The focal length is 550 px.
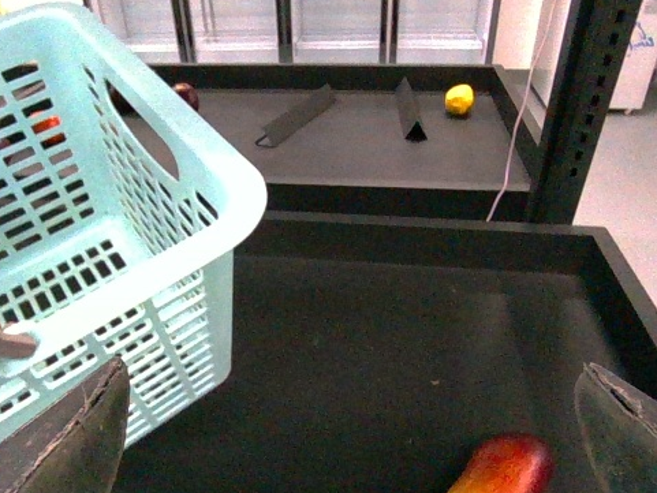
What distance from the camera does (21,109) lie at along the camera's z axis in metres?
0.391

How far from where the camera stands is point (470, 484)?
0.462 m

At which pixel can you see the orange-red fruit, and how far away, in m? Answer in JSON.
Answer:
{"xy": [497, 485], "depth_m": 0.455}

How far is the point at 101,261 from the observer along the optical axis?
1.545ft

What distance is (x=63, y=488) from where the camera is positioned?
0.074 m

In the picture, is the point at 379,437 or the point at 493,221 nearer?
the point at 379,437

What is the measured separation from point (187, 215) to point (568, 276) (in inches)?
24.99

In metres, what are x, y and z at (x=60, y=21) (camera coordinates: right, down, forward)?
(-0.188, -0.158, 0.376)

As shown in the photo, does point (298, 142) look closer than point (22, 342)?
No

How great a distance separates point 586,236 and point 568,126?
15.6 cm

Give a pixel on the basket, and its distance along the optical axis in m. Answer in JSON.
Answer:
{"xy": [186, 157], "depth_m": 0.295}

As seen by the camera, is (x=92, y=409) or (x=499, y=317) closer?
(x=92, y=409)

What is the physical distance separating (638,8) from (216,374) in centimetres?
60.9

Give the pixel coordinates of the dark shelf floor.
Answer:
(417, 336)

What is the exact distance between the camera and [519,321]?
71.8 centimetres

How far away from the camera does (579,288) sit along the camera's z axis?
0.772m

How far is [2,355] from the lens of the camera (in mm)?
205

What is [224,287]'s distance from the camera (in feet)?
1.008

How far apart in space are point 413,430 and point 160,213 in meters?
0.351

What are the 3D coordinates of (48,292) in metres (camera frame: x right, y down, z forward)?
(-0.230, 0.038, 0.436)
